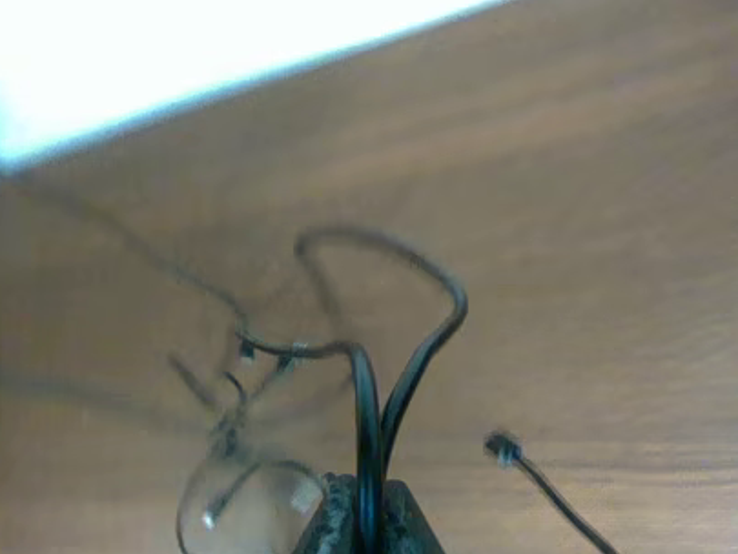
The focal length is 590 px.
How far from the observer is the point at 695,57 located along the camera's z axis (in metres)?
0.454

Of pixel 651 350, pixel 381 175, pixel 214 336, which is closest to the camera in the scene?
pixel 651 350

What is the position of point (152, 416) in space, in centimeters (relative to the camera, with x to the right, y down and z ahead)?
(-21.9, 14.1, 59.5)

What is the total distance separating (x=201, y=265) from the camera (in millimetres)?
612

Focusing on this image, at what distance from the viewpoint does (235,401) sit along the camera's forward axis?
557mm

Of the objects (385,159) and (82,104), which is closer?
(385,159)

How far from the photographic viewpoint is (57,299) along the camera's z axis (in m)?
0.692

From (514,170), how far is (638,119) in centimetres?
10.2

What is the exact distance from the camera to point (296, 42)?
1.929 ft

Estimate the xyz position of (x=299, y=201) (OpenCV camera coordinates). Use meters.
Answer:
(-0.067, -0.073, 0.578)

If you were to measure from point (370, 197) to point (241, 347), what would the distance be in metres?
0.189

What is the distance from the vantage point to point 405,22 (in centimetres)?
56.8

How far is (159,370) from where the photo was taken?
23.79 inches

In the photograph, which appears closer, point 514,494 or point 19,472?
point 514,494

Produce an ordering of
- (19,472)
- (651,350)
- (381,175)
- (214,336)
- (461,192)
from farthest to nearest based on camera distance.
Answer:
(19,472)
(214,336)
(381,175)
(461,192)
(651,350)

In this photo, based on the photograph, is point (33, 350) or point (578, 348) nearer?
point (578, 348)

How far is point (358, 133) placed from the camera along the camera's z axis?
1.862ft

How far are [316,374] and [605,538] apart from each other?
0.264 metres

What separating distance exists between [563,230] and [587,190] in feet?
0.120

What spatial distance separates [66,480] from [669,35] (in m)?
0.710

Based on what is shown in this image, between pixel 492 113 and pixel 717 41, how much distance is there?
176mm

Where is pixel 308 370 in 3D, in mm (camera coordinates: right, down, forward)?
(-54, 85, 533)

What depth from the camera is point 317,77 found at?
0.603 meters
